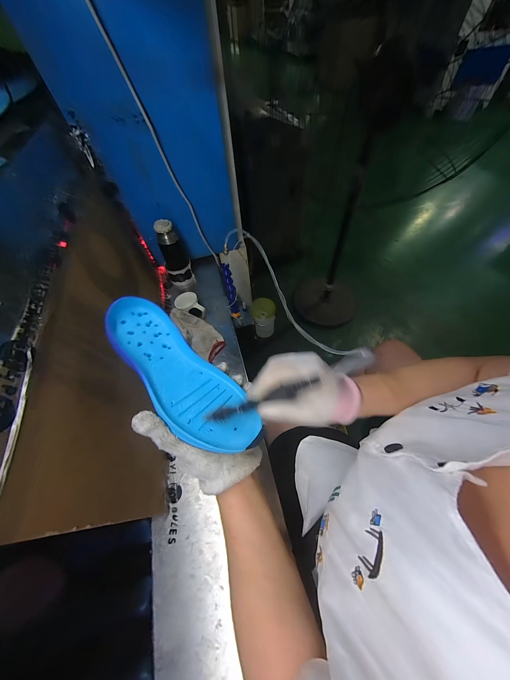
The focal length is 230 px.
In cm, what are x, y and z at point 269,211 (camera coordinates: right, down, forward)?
(8.5, -77.6, 140.5)

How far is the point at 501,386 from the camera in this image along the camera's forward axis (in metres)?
0.214

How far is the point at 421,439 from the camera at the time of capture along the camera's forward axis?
0.757 feet

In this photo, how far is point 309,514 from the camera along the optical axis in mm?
333

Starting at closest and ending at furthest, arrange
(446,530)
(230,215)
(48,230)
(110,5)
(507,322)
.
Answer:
1. (446,530)
2. (48,230)
3. (110,5)
4. (230,215)
5. (507,322)

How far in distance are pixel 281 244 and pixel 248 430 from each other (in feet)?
5.219

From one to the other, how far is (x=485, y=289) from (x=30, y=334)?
96.90 inches

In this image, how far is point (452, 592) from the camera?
0.114 m

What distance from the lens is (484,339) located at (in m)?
1.675

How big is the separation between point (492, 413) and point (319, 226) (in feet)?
5.343

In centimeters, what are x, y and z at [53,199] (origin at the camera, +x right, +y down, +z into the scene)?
(-32.1, -22.4, 37.1)

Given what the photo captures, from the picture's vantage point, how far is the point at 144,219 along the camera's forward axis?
656 mm

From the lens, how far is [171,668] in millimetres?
326

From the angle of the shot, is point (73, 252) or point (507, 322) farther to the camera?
point (507, 322)

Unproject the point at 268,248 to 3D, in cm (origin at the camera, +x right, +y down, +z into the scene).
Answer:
(9.7, -66.0, 167.1)

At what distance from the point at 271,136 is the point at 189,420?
4.309 ft

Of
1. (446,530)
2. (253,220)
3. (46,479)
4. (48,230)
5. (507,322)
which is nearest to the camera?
(446,530)

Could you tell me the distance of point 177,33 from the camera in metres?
0.497

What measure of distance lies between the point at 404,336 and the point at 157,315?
1.472 m

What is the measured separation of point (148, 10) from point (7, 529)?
84.4cm

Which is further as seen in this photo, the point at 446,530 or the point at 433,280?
the point at 433,280

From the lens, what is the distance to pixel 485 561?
10.9 centimetres
